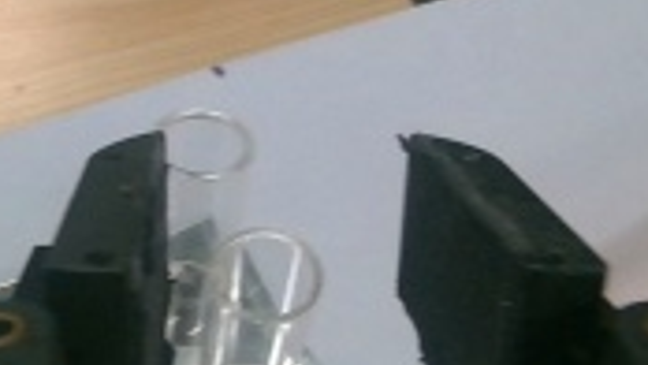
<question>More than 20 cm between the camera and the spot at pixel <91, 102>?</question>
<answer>Yes</answer>
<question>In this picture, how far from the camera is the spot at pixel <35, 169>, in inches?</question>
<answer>9.8 in</answer>
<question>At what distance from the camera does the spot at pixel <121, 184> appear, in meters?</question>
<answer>0.090 m</answer>
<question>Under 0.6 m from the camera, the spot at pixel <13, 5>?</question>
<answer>Yes</answer>
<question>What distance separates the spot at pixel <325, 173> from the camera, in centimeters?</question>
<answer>27.7 cm</answer>
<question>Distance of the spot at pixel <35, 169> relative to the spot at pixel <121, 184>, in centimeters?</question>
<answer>17.3 cm</answer>
